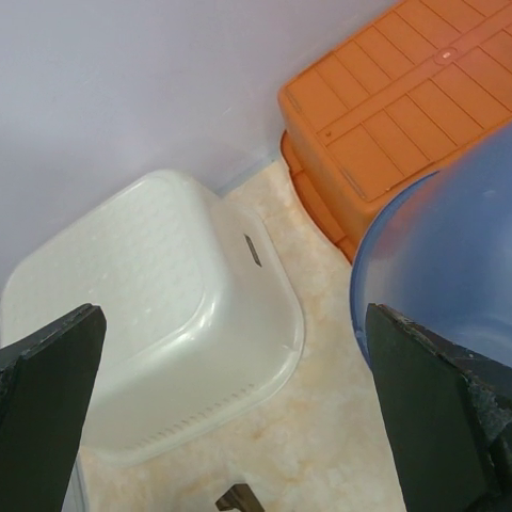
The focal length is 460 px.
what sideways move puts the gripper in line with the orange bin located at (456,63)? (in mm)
217 millimeters right
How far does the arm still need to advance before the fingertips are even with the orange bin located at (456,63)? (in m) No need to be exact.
Roughly 0.35 meters
